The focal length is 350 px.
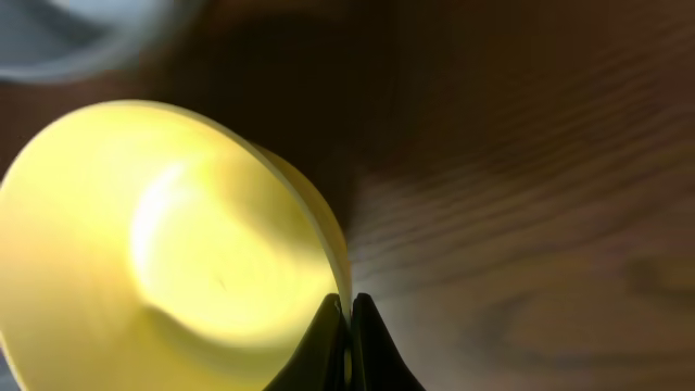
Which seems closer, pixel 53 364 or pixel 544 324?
pixel 53 364

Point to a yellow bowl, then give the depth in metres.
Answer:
[163,250], 0.151 metres

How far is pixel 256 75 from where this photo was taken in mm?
161

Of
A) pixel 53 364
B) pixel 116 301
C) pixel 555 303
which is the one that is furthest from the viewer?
pixel 555 303

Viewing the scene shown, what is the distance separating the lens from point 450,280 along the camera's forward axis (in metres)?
0.169

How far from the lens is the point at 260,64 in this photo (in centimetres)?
16.1

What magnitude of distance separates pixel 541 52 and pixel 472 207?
7.5 centimetres

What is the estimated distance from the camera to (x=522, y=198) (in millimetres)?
163

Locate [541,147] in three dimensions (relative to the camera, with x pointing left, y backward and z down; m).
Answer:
(-0.090, -0.159, -0.021)

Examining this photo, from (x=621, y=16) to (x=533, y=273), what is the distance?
119 mm

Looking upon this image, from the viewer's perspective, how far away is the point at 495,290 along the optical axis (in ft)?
0.554

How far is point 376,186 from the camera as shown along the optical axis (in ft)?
0.542

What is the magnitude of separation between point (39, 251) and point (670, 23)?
26.7 centimetres

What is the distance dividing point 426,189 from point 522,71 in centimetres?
6.7

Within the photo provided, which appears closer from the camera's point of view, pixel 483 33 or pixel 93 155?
pixel 93 155

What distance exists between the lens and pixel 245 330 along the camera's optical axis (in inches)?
5.94

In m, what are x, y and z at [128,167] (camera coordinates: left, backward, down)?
(0.084, -0.136, -0.010)

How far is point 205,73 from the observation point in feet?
0.532
